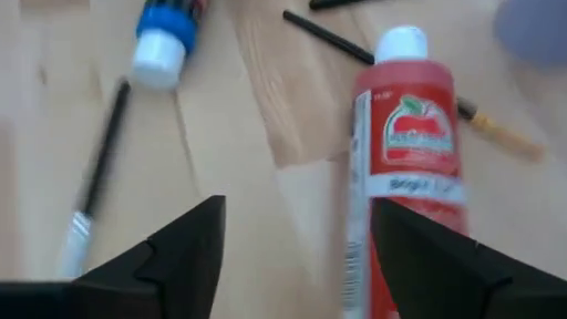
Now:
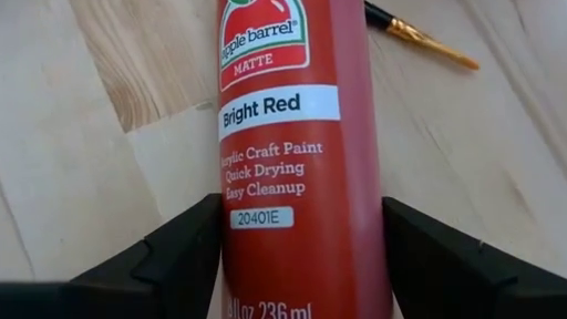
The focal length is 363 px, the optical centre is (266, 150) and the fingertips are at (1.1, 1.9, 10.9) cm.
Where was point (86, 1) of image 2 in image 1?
[261, 81]
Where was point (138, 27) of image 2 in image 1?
[293, 101]
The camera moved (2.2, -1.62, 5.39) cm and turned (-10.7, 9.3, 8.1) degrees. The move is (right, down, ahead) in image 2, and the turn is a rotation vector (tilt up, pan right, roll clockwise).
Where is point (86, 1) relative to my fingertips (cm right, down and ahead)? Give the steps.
In image 1: (261, 81)
Lens distortion: small
Without the rotation = (261, 81) rotated by (10.7, -9.3, -8.1) degrees = (184, 11)
Disparity in x = 184 - 86 = 98 px
Pixels from centre = 184 - 266 = -82 px
Depth = (focal length * move right - pixels from centre * move ahead) / disparity = (363 * 2.2 - (-82) * 5.39) / 98 = (798.6 - (-441.98)) / 98 = 1240.58 / 98 = 12.7 cm
Right of the camera = (x - centre x) * depth / focal length = (86 - 266) * 12.7 / 363 = -6.3 cm
Down from the camera = (y - centre y) * depth / focal length = (1 - 150) * 12.7 / 363 = -5.2 cm
Offset = (right, down, depth) - fingertips = (-6.3, -5.2, 12.7) - (1.1, 1.9, 10.9) = (-7.4, -7.1, 1.8) cm
Would closing now pinch that exact spot? no
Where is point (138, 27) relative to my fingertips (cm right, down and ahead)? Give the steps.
In image 1: (293, 101)
Lens distortion: small
Without the rotation = (293, 101) rotated by (10.7, -9.3, -8.1) degrees = (221, 30)
Disparity in x = 221 - 138 = 83 px
Pixels from centre = 221 - 266 = -45 px
Depth = (focal length * move right - pixels from centre * move ahead) / disparity = (363 * 2.2 - (-45) * 5.39) / 83 = (798.6 - (-242.55)) / 83 = 1041.15 / 83 = 12.5 cm
Right of the camera = (x - centre x) * depth / focal length = (138 - 266) * 12.5 / 363 = -4.4 cm
Down from the camera = (y - centre y) * depth / focal length = (27 - 150) * 12.5 / 363 = -4.2 cm
Offset = (right, down, depth) - fingertips = (-4.4, -4.2, 12.5) - (1.1, 1.9, 10.9) = (-5.5, -6.1, 1.6) cm
Would closing now pinch that exact spot? no
